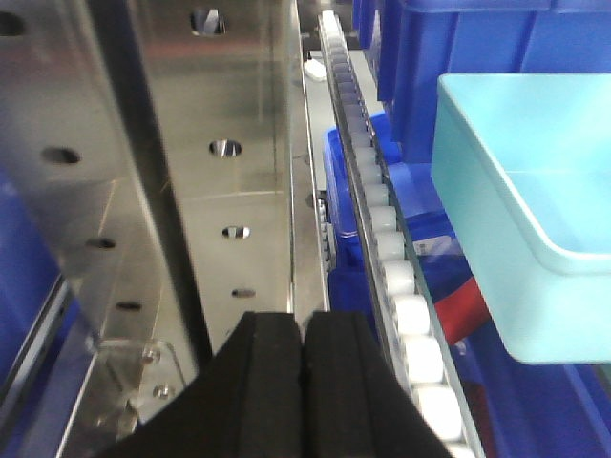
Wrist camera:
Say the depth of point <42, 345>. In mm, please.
roughly 313 mm
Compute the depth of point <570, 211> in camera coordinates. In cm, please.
roughly 44 cm
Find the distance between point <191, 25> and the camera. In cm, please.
roughly 17 cm
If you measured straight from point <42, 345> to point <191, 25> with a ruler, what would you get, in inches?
roughly 10 in
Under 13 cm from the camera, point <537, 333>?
no
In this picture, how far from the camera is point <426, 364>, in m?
roughly 0.30 m
